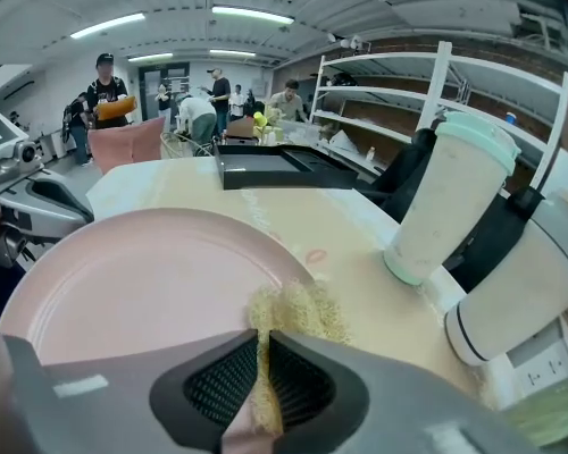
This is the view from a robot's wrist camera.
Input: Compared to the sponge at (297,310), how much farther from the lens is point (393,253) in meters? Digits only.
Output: 0.088
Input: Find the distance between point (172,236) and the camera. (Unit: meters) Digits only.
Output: 0.154
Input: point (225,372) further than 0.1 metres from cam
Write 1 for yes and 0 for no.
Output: 0
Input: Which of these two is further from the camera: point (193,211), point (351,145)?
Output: point (351,145)
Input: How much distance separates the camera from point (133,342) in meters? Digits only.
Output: 0.079
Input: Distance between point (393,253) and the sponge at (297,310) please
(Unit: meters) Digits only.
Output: 0.158
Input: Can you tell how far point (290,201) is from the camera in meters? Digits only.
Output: 0.295
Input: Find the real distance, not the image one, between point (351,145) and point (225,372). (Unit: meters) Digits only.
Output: 2.649
